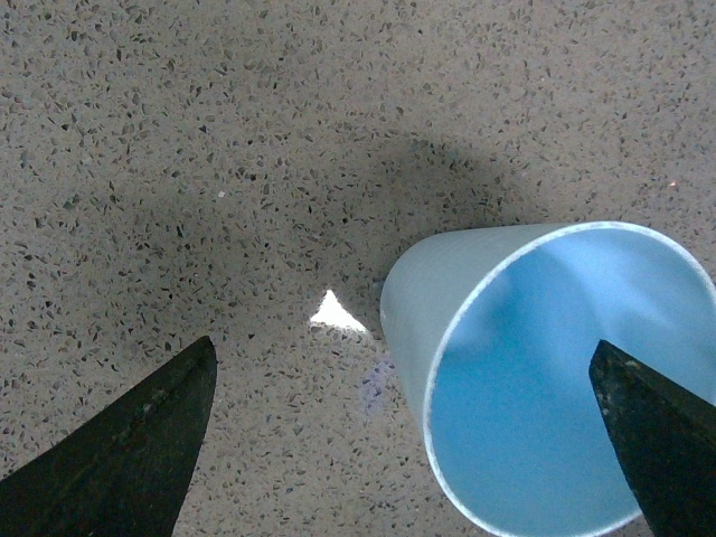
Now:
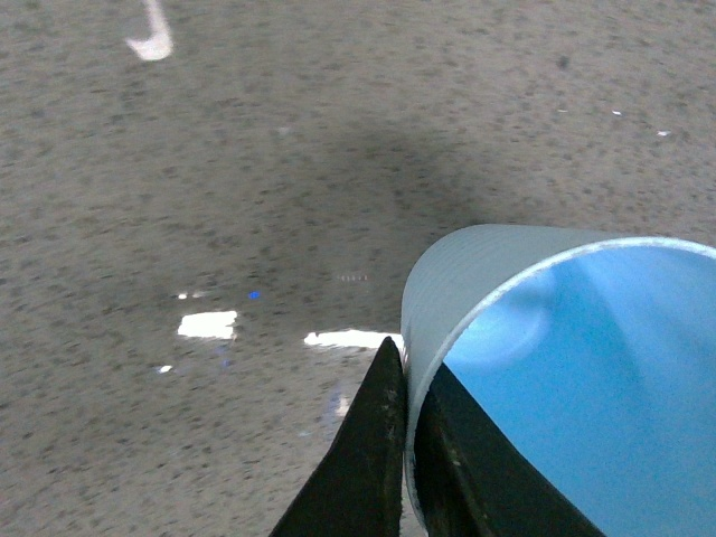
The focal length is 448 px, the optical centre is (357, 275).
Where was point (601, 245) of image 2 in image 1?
moved
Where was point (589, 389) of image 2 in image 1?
out of view
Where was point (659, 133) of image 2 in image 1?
out of view
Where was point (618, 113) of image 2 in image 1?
out of view
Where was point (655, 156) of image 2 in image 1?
out of view
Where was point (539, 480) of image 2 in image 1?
on the gripper
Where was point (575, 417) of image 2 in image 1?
out of view
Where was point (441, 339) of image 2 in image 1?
moved
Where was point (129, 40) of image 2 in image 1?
out of view
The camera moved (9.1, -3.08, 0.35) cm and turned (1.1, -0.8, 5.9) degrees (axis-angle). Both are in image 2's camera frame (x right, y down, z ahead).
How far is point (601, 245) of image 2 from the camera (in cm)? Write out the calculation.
In image 1: it moved, so can't triangulate
Depth by eye: about 6.9 cm
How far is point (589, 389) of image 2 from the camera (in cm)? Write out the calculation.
In image 1: out of view, so can't triangulate
Depth by eye: about 13.9 cm
